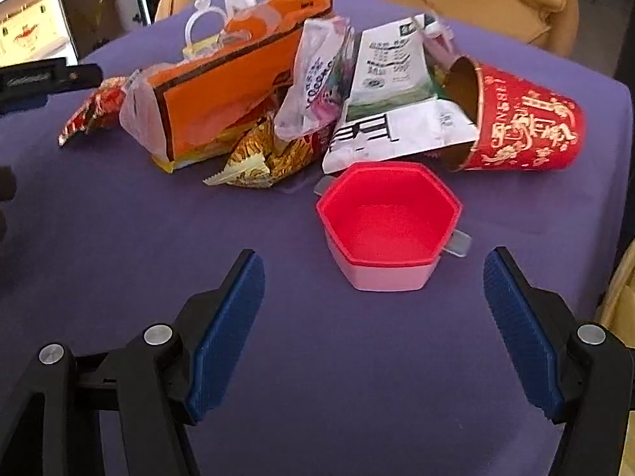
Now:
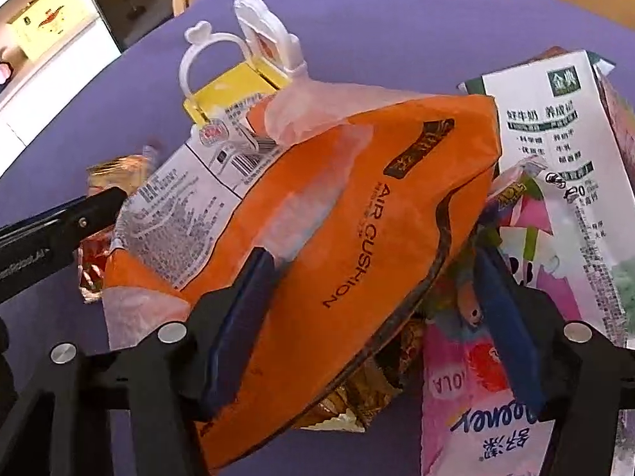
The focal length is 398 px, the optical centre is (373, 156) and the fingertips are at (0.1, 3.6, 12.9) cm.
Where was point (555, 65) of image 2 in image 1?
[405, 23]
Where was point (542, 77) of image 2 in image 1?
[396, 28]
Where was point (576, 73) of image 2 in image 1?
[415, 25]
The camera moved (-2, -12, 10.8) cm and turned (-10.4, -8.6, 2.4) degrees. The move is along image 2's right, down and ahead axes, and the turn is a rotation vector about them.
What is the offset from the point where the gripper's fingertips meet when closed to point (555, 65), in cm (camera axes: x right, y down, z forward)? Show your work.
Same point in image 1: (405, 23)
Lens distortion: large, but it has little effect on this depth
Without the rotation = (405, 23) rotated by (10.4, 8.6, -2.4) degrees = (464, -71)
Parallax in y = -71 - 65 = -136 px
Pixels from centre = -71 - 156 = -227 px
Depth = (focal length · move down - pixels from centre · move ahead) / parallax = (398 · (-12) - (-227) · 10.8) / (-136) = (-4776 - (-2451.6)) / (-136) = -2324.4 / (-136) = 17.1 cm
Right of the camera ≈ 8.6 cm
Down from the camera ≈ -4.3 cm
From the fingertips = (right, down, depth) - fingertips = (8.6, -4.3, 17.1) - (0.1, 3.6, 12.9) = (8.5, -7.9, 4.2) cm
Would closing now pinch that exact spot? no
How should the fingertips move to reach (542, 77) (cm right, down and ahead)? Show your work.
Same point in image 1: (396, 28)
Lens distortion: large, but it has little effect on this depth
Without the rotation = (396, 28) rotated by (10.4, 8.6, -2.4) degrees = (454, -64)
Parallax in y = -64 - 77 = -141 px
Pixels from centre = -64 - 156 = -220 px
Depth = (focal length · move down - pixels from centre · move ahead) / parallax = (398 · (-12) - (-220) · 10.8) / (-141) = (-4776 - (-2376)) / (-141) = -2400 / (-141) = 17.0 cm
Right of the camera ≈ 7.8 cm
Down from the camera ≈ -3.7 cm
From the fingertips = (right, down, depth) - fingertips = (7.8, -3.7, 17.0) - (0.1, 3.6, 12.9) = (7.7, -7.3, 4.1) cm
Would closing now pinch that exact spot? no
